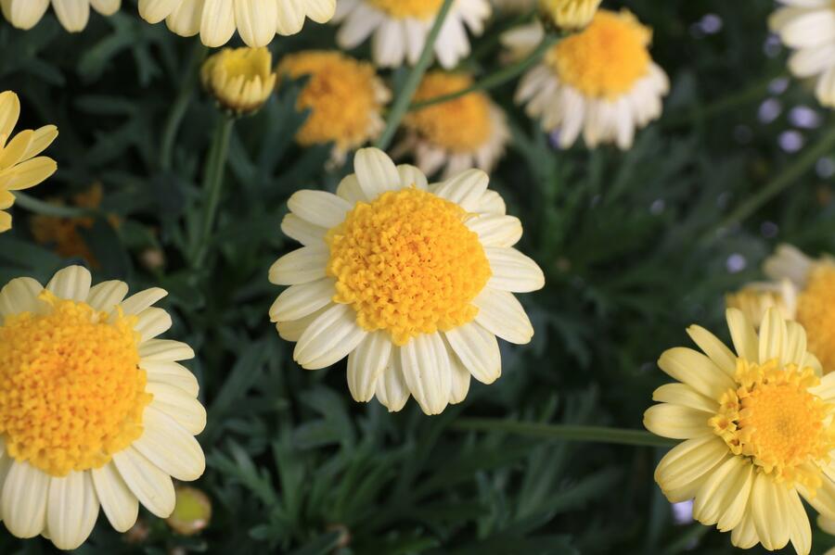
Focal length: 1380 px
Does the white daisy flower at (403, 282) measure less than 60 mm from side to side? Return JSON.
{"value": true}
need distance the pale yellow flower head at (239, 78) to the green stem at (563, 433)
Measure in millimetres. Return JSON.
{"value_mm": 73}
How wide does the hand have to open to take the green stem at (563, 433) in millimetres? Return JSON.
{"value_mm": 2}
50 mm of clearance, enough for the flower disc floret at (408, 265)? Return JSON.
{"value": true}
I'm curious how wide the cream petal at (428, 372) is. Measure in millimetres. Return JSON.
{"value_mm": 7}
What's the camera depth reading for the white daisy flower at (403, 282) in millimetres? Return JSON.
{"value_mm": 195}
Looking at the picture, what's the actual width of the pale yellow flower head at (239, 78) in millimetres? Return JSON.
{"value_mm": 11}
